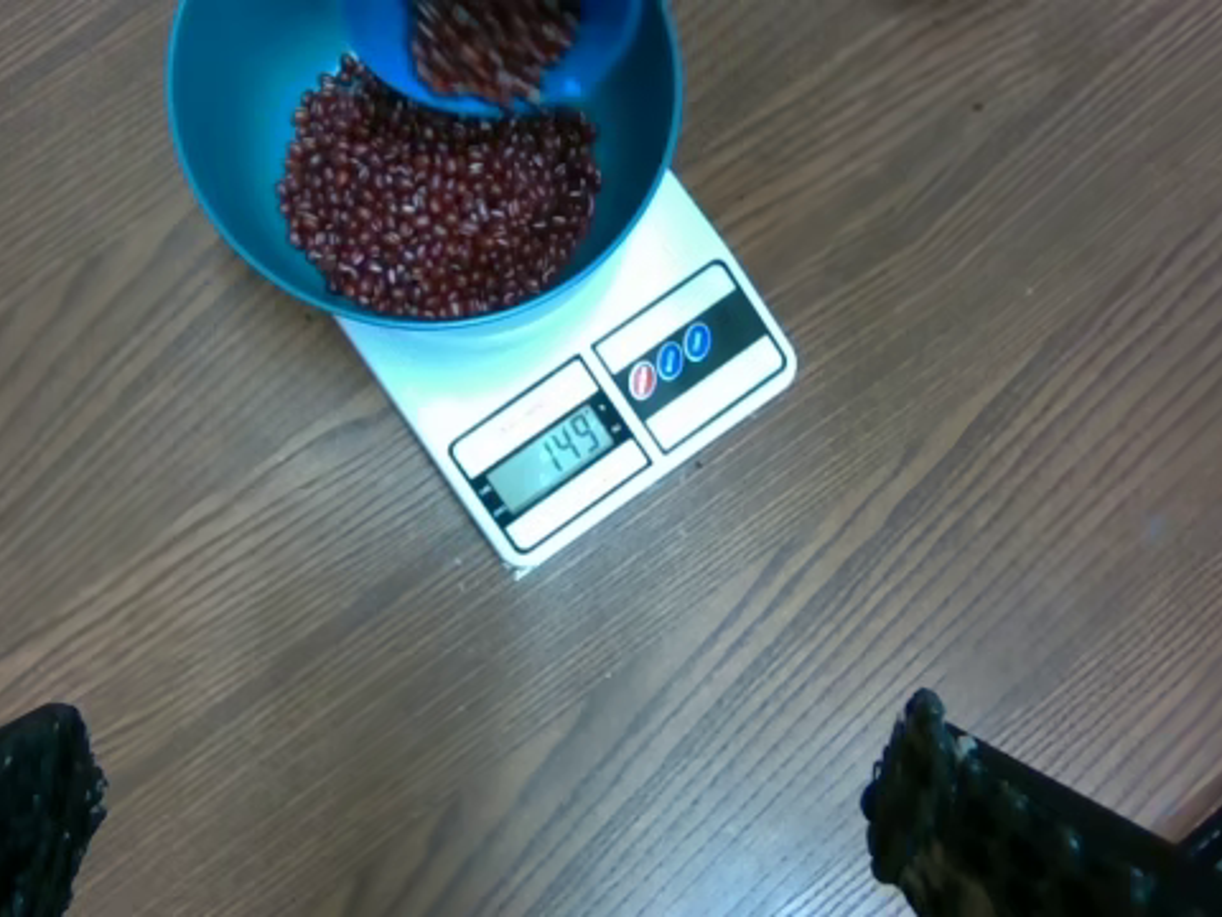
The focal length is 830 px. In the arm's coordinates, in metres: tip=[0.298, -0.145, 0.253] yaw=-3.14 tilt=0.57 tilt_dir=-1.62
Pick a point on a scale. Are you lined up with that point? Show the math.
Scale: at (538, 357)
Where the gripper would land: (478, 608)
Offset right in the picture ≈ 0.023 m
Offset up in the picture ≈ 0.104 m
Picture right, in the arm's axes = (cos(yaw), sin(yaw)) = (cos(-3.14), sin(-3.14)) = (-1.000, -0.002)
Picture up, in the arm's axes = (-sin(yaw), cos(yaw)) = (0.002, -1.000)
Move = offset right * picture right + offset up * picture up = 0.023 * (-1.000, -0.002) + 0.104 * (0.002, -1.000) = (-0.023, -0.104) m
Goal = tip + move = (0.298, -0.145) + (-0.023, -0.104) = (0.275, -0.249) m
Distance to move = sqrt((-0.023)^2 + (-0.104)^2) = 0.107 m
Lined up (within 0.02 m)? 0.107 >= 0.02, so no
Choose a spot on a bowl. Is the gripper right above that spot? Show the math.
Bowl: at (225, 141)
Where the gripper would land: (478, 608)
Offset right in the picture ≈ -0.093 m
Offset up in the picture ≈ 0.167 m
Picture right, in the arm's axes = (cos(yaw), sin(yaw)) = (cos(-3.14), sin(-3.14)) = (-1.000, -0.002)
Picture up, in the arm's axes = (-sin(yaw), cos(yaw)) = (0.002, -1.000)
Move = offset right * picture right + offset up * picture up = -0.093 * (-1.000, -0.002) + 0.167 * (0.002, -1.000) = (0.093, -0.167) m
Goal = tip + move = (0.298, -0.145) + (0.093, -0.167) = (0.391, -0.312) m
Distance to move = sqrt(0.093^2 + (-0.167)^2) = 0.191 m
Lined up (within 0.02 m)? 0.191 >= 0.02, so no
